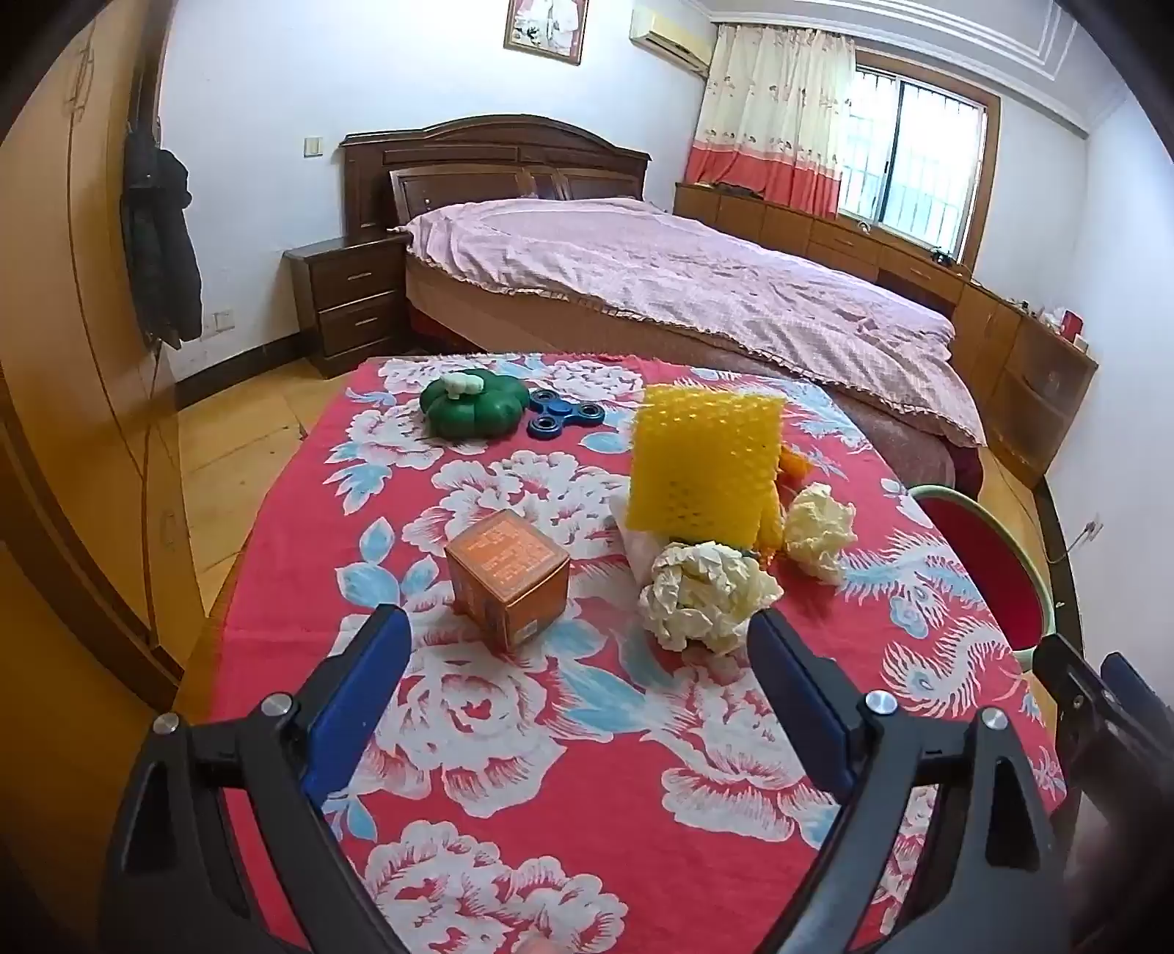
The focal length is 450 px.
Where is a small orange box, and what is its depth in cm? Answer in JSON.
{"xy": [508, 578], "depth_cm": 20.2}
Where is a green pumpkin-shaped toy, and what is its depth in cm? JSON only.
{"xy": [474, 406], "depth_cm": 35.3}
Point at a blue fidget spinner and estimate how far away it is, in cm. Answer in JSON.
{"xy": [566, 415], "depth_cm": 39.0}
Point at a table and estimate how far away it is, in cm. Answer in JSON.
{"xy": [529, 734], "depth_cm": 18.5}
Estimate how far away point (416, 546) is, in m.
0.267
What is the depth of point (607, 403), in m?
0.424
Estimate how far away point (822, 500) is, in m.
0.267
